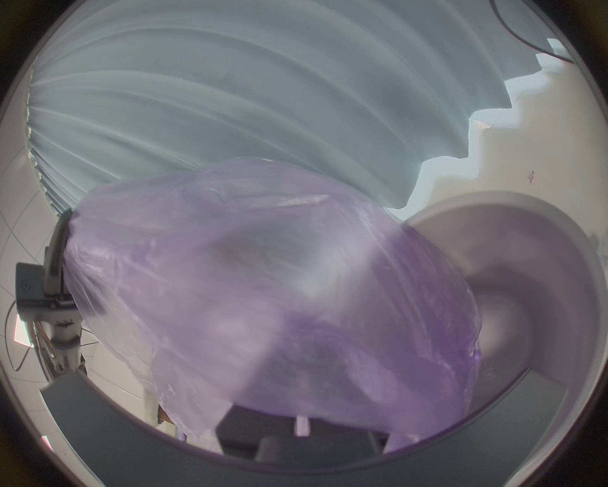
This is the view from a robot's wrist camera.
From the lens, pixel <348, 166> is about 13.4 inches away.
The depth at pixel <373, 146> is 12.8 inches.
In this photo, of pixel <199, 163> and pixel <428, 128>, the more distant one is pixel <199, 163>.
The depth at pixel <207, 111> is 12.3 inches.
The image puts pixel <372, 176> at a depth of 13.9 inches.
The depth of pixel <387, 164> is 13.5 inches.
